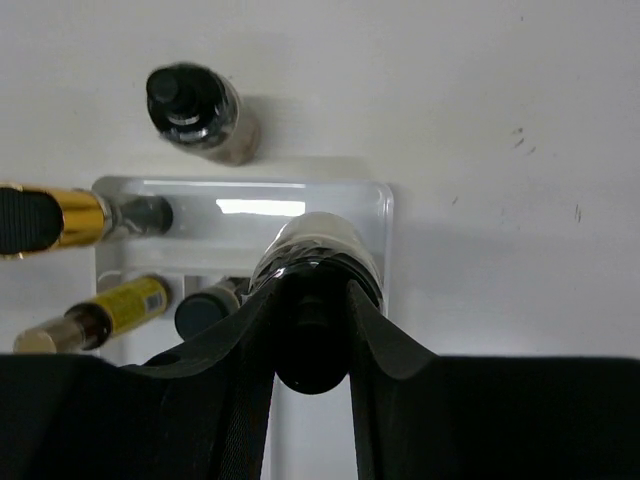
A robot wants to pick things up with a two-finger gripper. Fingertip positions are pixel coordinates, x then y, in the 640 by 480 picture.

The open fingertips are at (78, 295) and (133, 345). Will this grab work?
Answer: No

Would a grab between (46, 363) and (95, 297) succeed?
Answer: Yes

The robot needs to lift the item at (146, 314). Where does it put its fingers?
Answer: [[47, 302], [101, 352]]

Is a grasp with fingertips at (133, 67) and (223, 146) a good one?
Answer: Yes

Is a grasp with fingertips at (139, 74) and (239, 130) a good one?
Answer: Yes

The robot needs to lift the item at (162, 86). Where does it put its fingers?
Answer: [[134, 117], [222, 72]]

